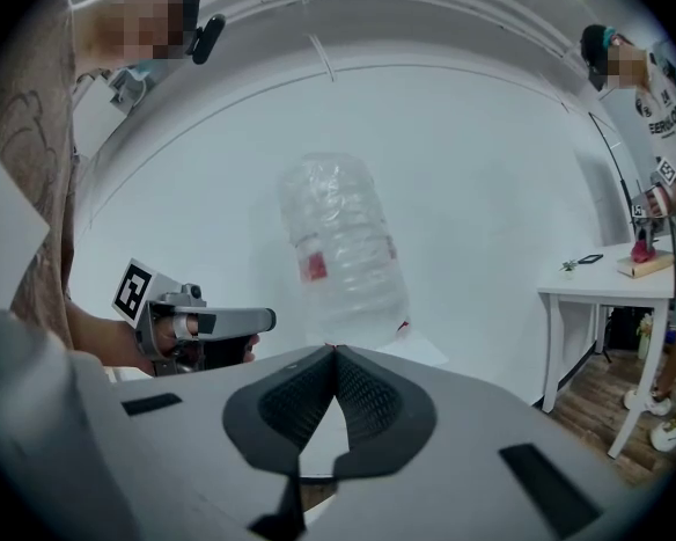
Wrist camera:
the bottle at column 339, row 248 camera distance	364 mm
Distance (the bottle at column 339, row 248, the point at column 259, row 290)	432 mm
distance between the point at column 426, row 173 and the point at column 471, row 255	384 mm
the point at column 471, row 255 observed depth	593 mm
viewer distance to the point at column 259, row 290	644 mm
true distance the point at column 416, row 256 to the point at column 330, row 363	595 mm
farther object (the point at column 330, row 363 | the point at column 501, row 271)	the point at column 501, row 271
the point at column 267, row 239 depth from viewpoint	650 mm
